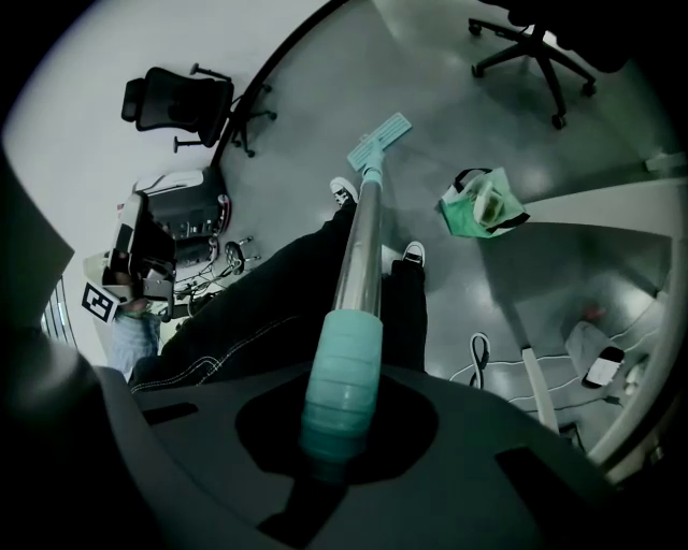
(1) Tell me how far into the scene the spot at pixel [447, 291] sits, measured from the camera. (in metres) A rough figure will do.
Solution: 0.71 m.
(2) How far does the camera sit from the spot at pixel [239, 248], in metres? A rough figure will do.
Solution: That's 1.34 m.
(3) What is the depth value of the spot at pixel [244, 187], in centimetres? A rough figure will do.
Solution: 133 cm from the camera.
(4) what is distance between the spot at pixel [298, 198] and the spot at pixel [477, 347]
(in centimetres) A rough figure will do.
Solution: They're about 142 cm apart.
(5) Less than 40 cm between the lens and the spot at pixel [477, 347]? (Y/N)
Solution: N
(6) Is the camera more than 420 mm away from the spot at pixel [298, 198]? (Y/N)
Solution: Y
